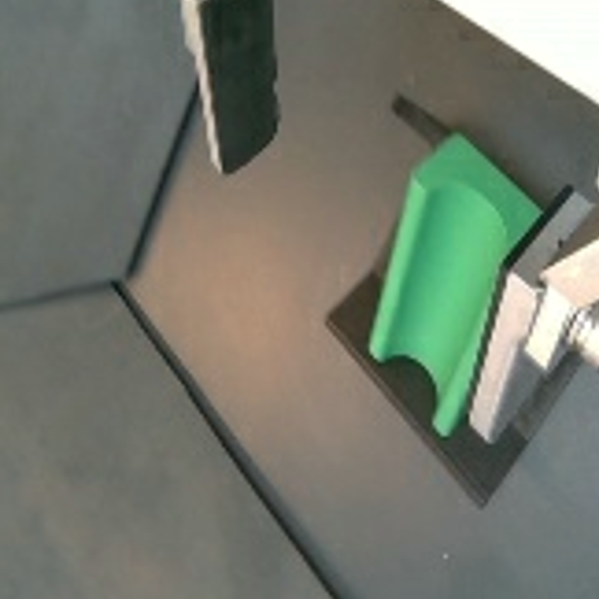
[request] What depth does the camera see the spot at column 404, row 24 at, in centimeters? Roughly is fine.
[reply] 35 cm.
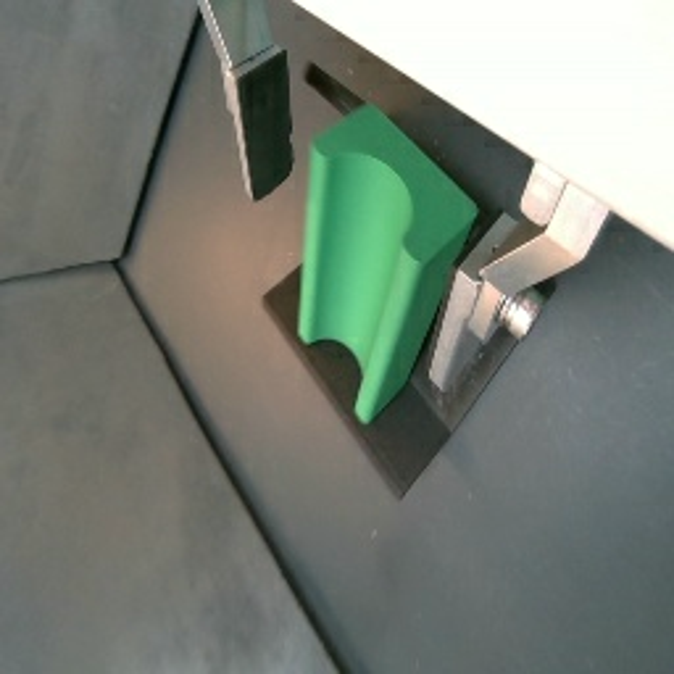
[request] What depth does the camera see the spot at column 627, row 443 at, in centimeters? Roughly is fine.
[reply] 19 cm.
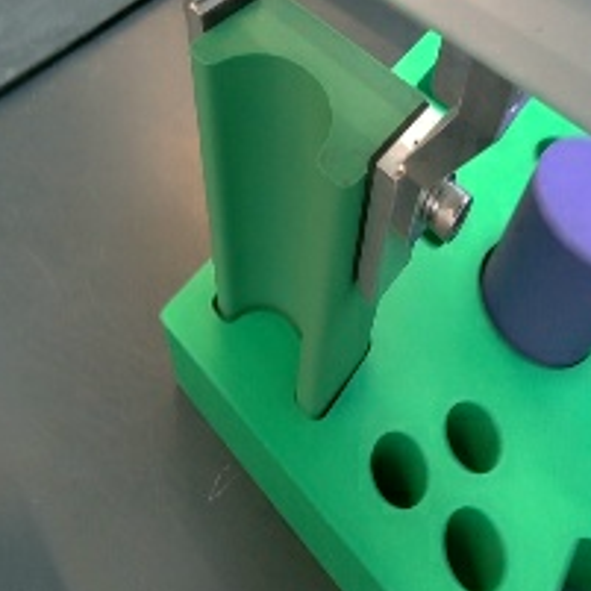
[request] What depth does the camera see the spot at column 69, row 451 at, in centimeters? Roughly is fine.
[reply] 22 cm.
